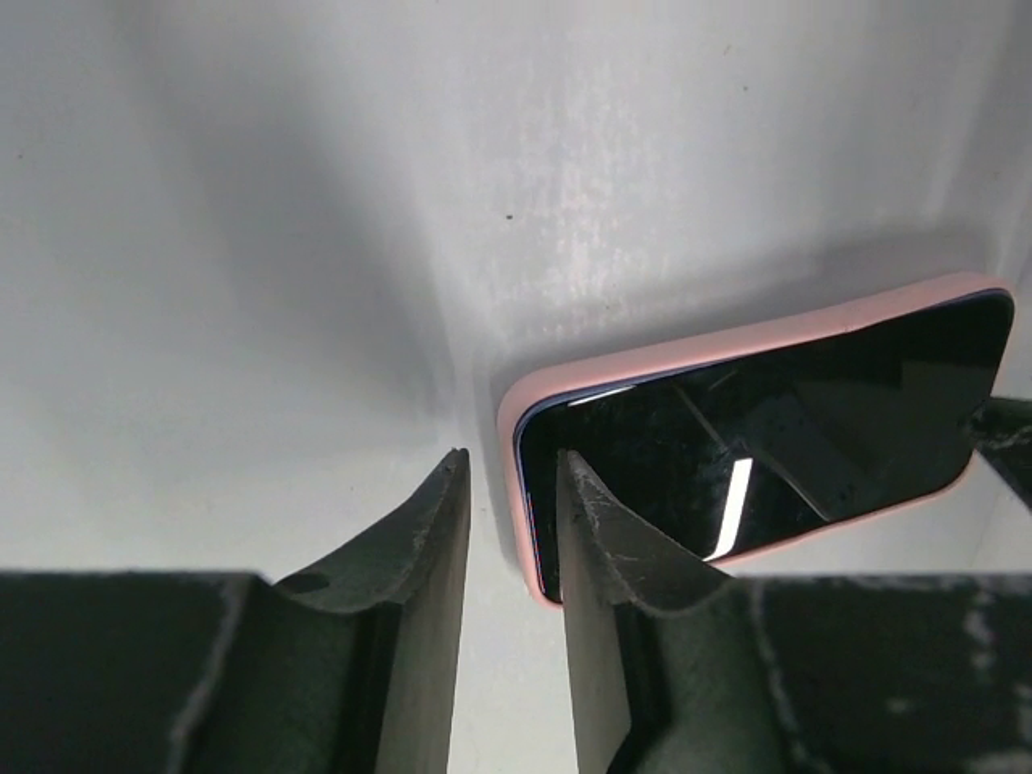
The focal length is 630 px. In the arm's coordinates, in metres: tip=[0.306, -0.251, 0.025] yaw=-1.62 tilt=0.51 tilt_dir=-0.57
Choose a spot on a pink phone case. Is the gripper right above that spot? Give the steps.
Pink phone case: at (597, 371)
Going straight down, the gripper lands at: (500, 442)
Offset right in the image ≈ 0.025 m
Offset up in the image ≈ 0.015 m
Image right, in the arm's axes = (cos(yaw), sin(yaw)) = (cos(-1.62), sin(-1.62)) = (-0.049, -0.999)
Image up, in the arm's axes = (-sin(yaw), cos(yaw)) = (0.999, -0.049)
Move = offset right × image right + offset up × image up = 0.025 × (-0.049, -0.999) + 0.015 × (0.999, -0.049) = (0.014, -0.026) m
Target = tip + move = (0.306, -0.251) + (0.014, -0.026) = (0.320, -0.277) m
Distance to move = √(0.014² + (-0.026)²) = 0.030 m
Lined up (within 0.02 m)? 0.030 ≥ 0.02, so no
